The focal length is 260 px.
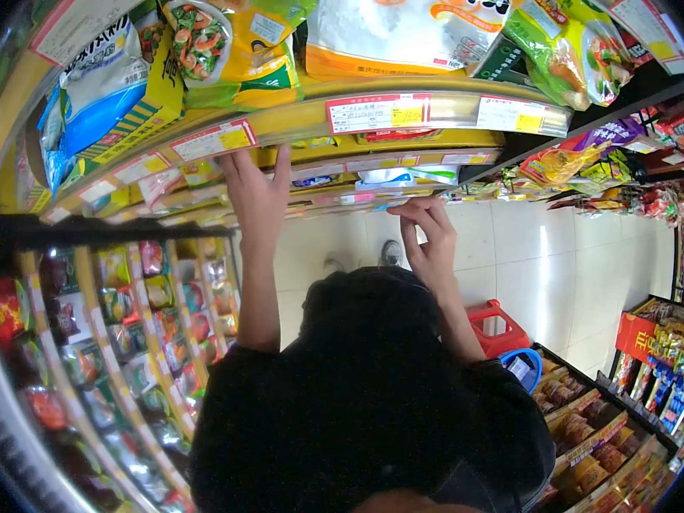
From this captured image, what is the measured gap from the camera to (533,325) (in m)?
1.54

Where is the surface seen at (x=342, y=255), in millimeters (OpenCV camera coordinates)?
(2, -8, 1459)

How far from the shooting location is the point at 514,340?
1.10m

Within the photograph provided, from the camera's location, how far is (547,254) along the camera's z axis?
1.39 metres

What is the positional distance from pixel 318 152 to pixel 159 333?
867mm

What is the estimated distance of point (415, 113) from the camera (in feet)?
0.69

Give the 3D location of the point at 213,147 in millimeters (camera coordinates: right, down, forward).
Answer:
(-134, -113, 234)

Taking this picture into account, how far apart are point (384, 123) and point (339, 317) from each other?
1.143 feet

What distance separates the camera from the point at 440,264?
34.4 cm

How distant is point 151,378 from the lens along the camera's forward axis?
0.66m

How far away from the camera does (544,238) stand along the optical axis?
53.96 inches

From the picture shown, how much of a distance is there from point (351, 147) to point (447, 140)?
0.16 m

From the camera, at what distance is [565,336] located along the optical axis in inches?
58.40

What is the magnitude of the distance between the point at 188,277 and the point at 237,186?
0.92 meters

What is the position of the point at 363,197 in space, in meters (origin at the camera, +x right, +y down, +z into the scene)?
(0.065, -0.180, 0.793)

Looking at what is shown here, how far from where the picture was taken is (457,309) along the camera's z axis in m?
0.38

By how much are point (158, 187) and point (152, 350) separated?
0.63 m
